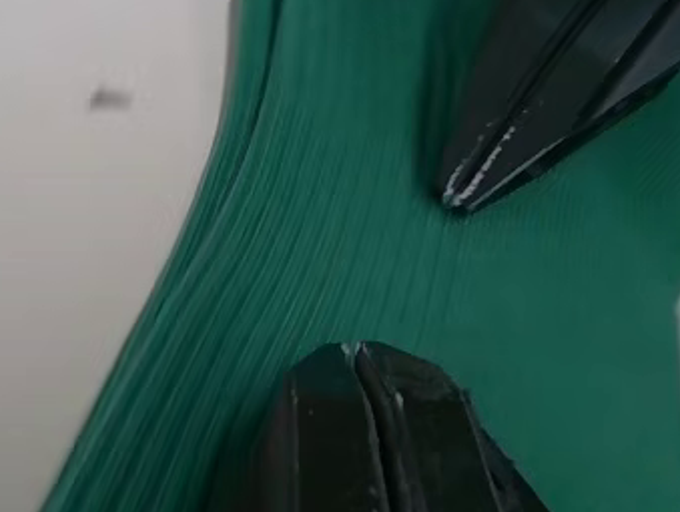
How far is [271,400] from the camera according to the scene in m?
0.092

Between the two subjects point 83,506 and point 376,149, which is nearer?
point 83,506

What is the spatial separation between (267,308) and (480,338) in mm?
31

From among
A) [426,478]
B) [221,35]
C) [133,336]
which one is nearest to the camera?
[426,478]

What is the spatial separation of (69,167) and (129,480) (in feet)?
0.166

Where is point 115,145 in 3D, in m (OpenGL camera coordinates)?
(-0.033, 0.016, -0.117)

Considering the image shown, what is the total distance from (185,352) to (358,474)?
3.3cm

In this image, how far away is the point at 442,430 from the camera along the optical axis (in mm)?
71

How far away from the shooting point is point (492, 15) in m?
0.125

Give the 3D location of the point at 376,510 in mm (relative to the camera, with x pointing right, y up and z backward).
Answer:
(3, -20, -62)

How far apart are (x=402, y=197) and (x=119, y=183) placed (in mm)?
41

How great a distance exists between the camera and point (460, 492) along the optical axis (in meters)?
0.065

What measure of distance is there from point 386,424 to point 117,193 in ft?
0.196

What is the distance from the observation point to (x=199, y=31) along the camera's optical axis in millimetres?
134

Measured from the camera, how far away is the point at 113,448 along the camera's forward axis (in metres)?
0.083

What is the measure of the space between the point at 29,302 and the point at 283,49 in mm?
53

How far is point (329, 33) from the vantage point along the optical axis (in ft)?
0.405

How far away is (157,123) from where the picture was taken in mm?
121

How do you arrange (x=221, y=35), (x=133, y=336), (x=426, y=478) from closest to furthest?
(x=426, y=478) → (x=133, y=336) → (x=221, y=35)

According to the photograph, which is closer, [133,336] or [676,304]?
[133,336]

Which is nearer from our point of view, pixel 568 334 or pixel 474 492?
pixel 474 492

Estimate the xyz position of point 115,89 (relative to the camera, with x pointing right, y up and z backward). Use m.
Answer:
(-0.035, 0.026, -0.122)

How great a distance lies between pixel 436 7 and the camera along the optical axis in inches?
5.22
